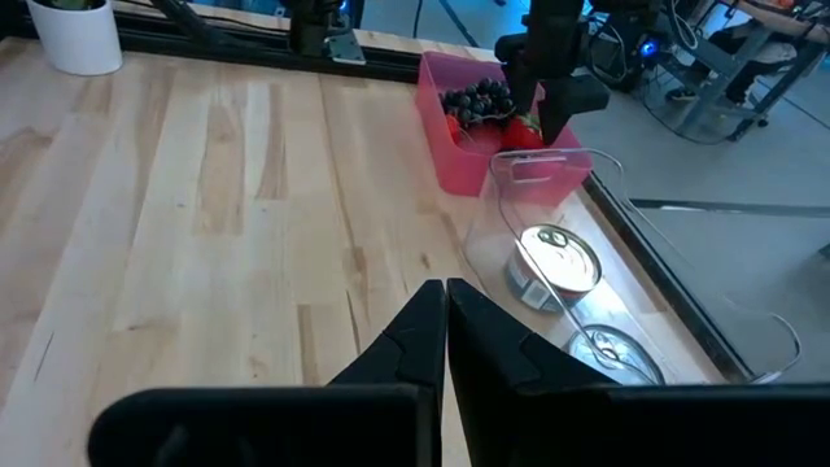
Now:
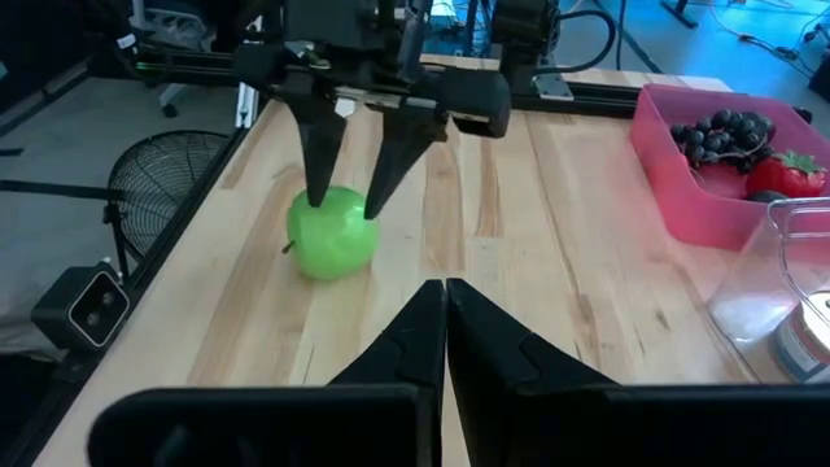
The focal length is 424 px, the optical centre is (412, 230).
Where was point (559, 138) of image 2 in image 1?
[351, 101]
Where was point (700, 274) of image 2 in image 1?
[461, 220]
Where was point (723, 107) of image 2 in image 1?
[485, 75]
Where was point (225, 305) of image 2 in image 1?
out of view
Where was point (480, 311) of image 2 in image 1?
on the gripper
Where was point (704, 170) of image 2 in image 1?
[472, 130]
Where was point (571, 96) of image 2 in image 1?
[363, 60]
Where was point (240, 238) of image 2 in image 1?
out of view
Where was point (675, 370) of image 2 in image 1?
hidden
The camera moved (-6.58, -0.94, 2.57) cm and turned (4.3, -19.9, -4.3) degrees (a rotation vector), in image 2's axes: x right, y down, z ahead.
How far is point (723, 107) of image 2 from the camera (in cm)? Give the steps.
Same point in image 1: (485, 75)
Lens distortion: small
Corrected for the turn = (485, 75) rotated by (-4.3, 19.9, 4.3) degrees = (661, 104)
Disparity in x = 661 - 723 = -62 px
Pixels from centre = 661 - 412 = 249 px
Depth = (focal length · move right - pixels from centre · move ahead) / disparity = (424 · (-6.58) - 249 · 2.57) / (-62) = (-2789.92 - 639.93) / (-62) = -3429.85 / (-62) = 55.3 cm
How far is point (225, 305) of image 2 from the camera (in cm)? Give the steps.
Same point in image 1: out of view, so can't triangulate
Estimated depth ≈ 34.9 cm
